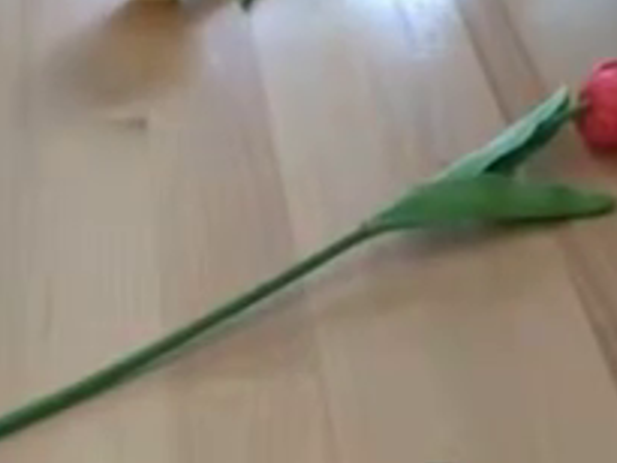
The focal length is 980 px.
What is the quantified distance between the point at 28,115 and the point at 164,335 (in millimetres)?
124

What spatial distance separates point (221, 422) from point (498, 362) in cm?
9.4

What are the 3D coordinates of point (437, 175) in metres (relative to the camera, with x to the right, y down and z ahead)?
(0.050, -0.021, 0.370)

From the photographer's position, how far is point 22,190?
1.223ft

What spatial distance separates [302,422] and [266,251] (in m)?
0.07

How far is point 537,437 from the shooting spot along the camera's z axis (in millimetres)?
301

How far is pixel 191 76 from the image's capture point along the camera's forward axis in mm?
423

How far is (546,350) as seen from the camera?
1.069 feet

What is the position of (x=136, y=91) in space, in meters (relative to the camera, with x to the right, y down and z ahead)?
(-0.068, -0.055, 0.415)

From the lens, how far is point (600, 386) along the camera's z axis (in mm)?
315

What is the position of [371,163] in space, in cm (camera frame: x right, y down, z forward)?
(2.6, -2.6, 38.9)

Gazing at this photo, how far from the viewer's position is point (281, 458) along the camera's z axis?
295mm

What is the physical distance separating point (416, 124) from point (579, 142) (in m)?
0.07

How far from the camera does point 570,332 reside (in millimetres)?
331

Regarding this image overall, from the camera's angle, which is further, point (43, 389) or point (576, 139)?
point (576, 139)

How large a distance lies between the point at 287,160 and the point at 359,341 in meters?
0.09

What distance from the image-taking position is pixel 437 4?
0.47 metres

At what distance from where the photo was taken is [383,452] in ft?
0.97

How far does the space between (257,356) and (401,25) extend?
0.652 ft
